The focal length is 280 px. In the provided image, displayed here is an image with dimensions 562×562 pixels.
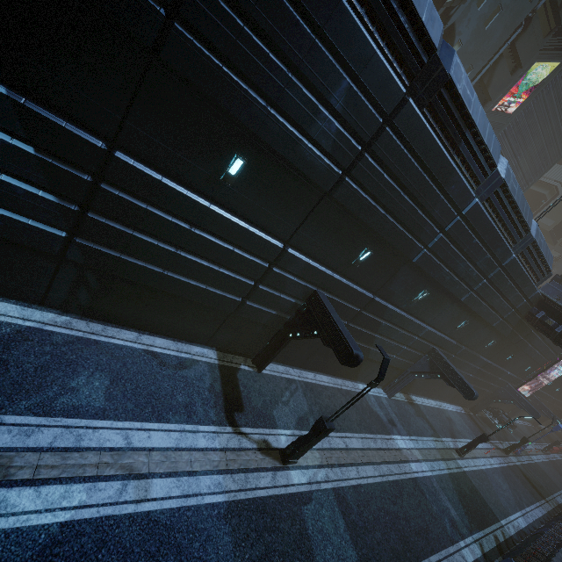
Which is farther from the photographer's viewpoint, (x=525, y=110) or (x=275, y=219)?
(x=525, y=110)

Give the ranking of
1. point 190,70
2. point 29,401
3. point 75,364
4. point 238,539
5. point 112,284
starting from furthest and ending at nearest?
point 112,284, point 75,364, point 238,539, point 29,401, point 190,70

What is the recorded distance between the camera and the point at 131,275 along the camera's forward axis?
30.3 feet

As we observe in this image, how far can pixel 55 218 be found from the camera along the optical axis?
24.8 ft

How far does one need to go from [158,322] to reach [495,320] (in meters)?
21.5

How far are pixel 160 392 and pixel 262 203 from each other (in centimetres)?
728

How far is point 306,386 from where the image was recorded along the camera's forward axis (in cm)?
1518

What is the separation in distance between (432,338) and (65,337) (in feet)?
63.4

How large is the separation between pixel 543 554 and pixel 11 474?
1012 inches

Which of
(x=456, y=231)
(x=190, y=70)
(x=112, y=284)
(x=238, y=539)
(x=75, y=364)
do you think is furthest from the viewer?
(x=456, y=231)

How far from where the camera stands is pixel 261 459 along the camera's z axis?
10055 mm

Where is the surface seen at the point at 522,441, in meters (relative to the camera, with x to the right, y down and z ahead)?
(23.09, 15.35, 26.92)

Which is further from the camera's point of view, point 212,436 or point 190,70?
point 212,436

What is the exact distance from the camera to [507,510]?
1889cm

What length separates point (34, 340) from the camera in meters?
8.32

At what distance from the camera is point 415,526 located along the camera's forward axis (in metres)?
12.4

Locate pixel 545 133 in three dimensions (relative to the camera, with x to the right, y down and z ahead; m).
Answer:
(23.69, -13.16, 25.14)

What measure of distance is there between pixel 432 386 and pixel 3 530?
26759 millimetres

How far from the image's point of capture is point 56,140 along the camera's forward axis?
6578 mm

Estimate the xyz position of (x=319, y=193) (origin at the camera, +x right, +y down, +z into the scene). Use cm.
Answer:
(132, -302, 972)

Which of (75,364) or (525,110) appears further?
(525,110)

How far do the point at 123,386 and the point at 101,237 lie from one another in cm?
470

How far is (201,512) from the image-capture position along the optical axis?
769 cm
